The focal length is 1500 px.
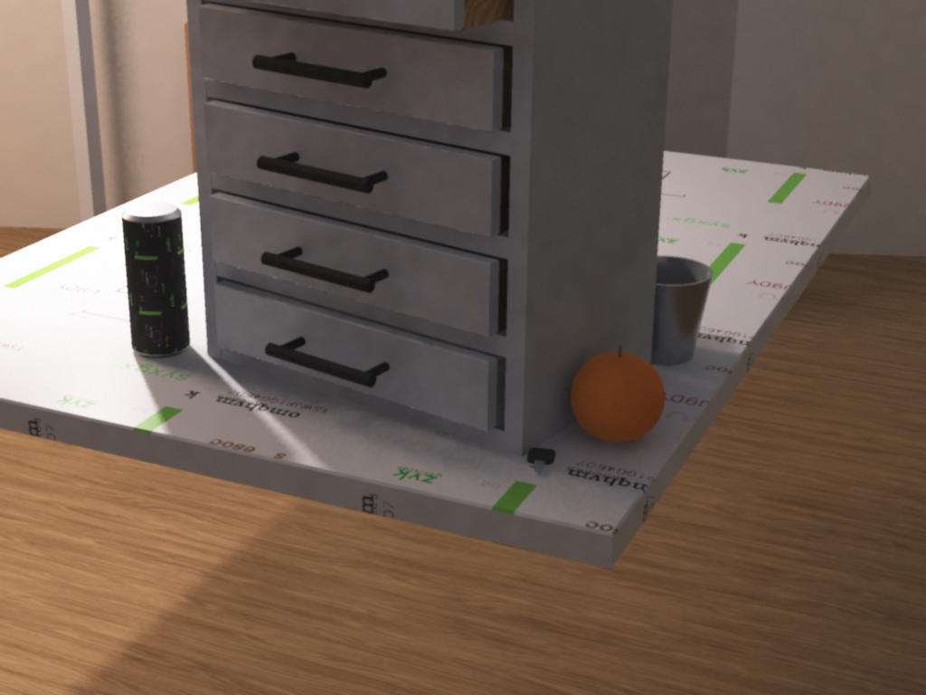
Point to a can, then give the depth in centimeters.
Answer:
(155,279), 132.5 centimeters

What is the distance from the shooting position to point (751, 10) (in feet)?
11.318

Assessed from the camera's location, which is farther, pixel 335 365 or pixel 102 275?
pixel 102 275

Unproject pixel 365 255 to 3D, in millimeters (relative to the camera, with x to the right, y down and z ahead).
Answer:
(-78, -73, 1198)

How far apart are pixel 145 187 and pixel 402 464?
2.703 meters

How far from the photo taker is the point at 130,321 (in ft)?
4.442

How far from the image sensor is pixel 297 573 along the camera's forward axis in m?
2.251

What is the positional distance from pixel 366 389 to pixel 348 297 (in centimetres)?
7.9

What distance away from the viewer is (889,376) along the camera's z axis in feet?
9.719

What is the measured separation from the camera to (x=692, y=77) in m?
3.518

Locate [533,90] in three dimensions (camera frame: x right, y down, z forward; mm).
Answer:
(51, -184, 1072)

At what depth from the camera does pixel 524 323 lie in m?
1.138

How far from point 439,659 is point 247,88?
1.042 metres

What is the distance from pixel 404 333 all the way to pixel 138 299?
27.3cm

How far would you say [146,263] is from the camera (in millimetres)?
1319

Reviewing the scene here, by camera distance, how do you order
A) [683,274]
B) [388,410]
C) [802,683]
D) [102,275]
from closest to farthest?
[388,410]
[683,274]
[102,275]
[802,683]

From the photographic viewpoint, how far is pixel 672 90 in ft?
11.589
